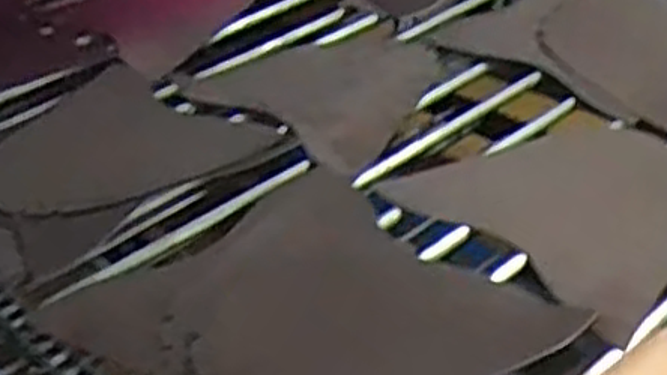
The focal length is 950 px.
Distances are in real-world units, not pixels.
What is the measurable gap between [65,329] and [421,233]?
0.28m

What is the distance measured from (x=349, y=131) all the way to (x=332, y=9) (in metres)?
0.28

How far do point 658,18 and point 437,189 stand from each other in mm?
378

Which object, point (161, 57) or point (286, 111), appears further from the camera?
point (161, 57)

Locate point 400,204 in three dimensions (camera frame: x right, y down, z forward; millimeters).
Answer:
(56, 14, 787)

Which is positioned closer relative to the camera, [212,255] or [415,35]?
[212,255]

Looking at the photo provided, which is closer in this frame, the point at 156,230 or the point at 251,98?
the point at 156,230

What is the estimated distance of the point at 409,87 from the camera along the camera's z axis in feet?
3.08

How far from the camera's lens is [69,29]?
1.15 meters

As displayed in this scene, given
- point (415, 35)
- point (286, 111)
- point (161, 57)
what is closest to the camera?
point (286, 111)

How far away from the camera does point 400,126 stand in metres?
0.89

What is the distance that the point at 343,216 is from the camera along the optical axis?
770 mm

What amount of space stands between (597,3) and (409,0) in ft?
0.70

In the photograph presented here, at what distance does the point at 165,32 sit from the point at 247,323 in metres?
0.59

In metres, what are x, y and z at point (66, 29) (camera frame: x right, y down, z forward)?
(-0.316, -0.188, 1.149)

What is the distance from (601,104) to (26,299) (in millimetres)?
536

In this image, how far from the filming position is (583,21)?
102.0 cm

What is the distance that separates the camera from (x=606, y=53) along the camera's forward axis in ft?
3.12

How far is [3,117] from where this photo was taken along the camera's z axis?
38.41 inches

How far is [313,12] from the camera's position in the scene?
1.11 meters

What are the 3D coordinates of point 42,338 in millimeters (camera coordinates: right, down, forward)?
(-211, 110, 699)

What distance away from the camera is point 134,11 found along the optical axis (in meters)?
1.18

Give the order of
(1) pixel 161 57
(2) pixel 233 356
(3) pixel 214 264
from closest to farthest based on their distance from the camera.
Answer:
(2) pixel 233 356 → (3) pixel 214 264 → (1) pixel 161 57
